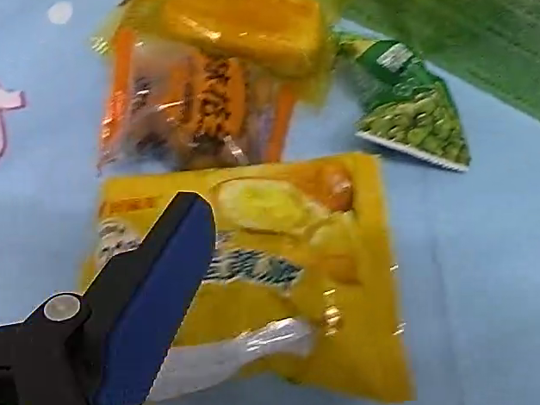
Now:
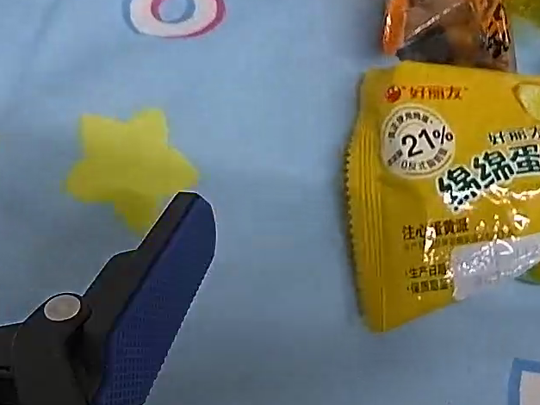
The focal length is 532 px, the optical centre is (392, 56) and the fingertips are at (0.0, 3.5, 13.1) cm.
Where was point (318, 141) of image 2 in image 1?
[73, 248]
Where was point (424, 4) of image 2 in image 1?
[142, 113]
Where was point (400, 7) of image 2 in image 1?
[118, 121]
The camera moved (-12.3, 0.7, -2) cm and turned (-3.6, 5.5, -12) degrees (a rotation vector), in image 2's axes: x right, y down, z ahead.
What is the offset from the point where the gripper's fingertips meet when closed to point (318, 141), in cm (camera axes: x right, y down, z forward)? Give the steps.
In image 1: (73, 248)
Lens distortion: too large to triangulate
Depth by eye ~ 17.4 cm
Right of the camera = (x - centre x) * depth / focal length = (318 - 392) * 17.4 / 532 = -2.4 cm
Down from the camera = (y - centre y) * depth / focal length = (141 - 56) * 17.4 / 532 = 2.8 cm
Offset = (right, down, depth) - fingertips = (-2.4, 2.8, 17.4) - (0.0, 3.5, 13.1) = (-2.4, -0.7, 4.3) cm
Would closing now pinch that exact spot? no
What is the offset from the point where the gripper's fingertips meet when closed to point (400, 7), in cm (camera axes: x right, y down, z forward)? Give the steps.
In image 1: (118, 121)
Lens distortion: too large to triangulate
Depth by eye ~ 18.5 cm
Right of the camera = (x - centre x) * depth / focal length = (400 - 392) * 18.5 / 532 = 0.3 cm
Down from the camera = (y - centre y) * depth / focal length = (7 - 56) * 18.5 / 532 = -1.7 cm
Offset = (right, down, depth) - fingertips = (0.3, -1.7, 18.5) - (0.0, 3.5, 13.1) = (0.3, -5.2, 5.4) cm
Would closing now pinch that exact spot? no
